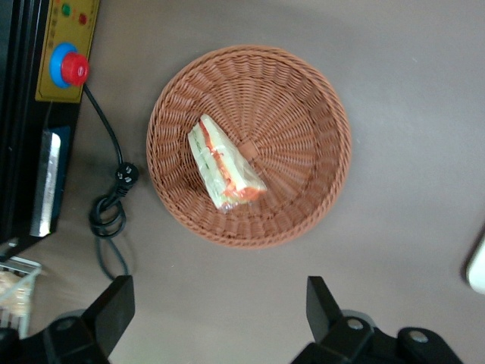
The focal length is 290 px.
The basket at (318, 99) is to the right of the end effector, true?
yes
The distance from the gripper fingertips to the sandwich is what (meters)? Round it.
0.23 m
Along the approach direction, how far must the gripper still advance to reach the basket (meters)? Round it.
0.28 m
